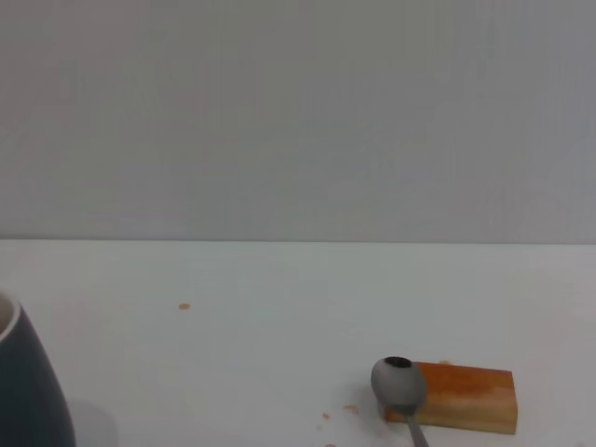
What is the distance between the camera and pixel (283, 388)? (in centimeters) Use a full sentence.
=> Seen from the camera, pixel (283, 388) lies at a depth of 30.6cm.
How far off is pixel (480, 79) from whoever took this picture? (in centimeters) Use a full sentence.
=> The range from the camera to pixel (480, 79) is 40.2cm.
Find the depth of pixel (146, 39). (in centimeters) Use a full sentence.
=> From the viewpoint of this photo, pixel (146, 39) is 42.0cm away.
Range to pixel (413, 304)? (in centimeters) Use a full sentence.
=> The z-distance from the camera to pixel (413, 304) is 38.2cm.
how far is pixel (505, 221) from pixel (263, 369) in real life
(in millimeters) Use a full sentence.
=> Between pixel (263, 369) and pixel (505, 221), the distance is 238mm.
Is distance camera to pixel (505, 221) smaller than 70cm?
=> Yes.
